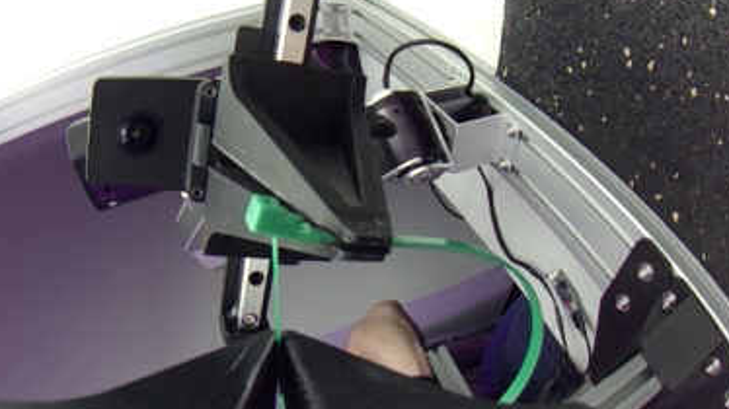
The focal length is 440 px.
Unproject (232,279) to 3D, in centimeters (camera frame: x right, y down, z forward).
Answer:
(-5.5, 3.2, 17.9)

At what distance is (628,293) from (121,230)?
1.99 m

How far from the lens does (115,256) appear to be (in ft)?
5.53

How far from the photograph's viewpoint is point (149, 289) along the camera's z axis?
157.2 centimetres

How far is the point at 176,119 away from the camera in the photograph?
160 mm

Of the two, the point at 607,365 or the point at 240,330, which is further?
the point at 607,365

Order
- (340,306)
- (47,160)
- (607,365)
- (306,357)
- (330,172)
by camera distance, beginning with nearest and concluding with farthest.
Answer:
(306,357)
(330,172)
(607,365)
(340,306)
(47,160)

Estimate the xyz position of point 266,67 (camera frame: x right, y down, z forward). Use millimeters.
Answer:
(-30, -44, 135)

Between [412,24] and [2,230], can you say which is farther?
[2,230]

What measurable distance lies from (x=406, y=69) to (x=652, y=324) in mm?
429

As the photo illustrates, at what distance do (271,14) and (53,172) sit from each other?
2.65 meters

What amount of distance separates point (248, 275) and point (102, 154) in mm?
78

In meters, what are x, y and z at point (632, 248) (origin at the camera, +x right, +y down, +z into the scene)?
(0.209, 0.030, 0.297)

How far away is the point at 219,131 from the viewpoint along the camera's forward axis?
0.13 meters

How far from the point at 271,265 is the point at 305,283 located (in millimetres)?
1433

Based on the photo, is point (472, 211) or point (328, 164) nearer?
point (328, 164)

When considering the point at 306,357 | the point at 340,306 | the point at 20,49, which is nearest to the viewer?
the point at 306,357

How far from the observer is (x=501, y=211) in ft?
1.72

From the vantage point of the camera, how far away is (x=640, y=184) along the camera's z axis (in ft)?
0.98

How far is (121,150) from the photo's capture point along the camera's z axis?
15.6 centimetres

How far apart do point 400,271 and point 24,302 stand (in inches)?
63.65

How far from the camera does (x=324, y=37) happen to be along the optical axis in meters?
0.69

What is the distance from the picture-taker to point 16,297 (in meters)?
1.50
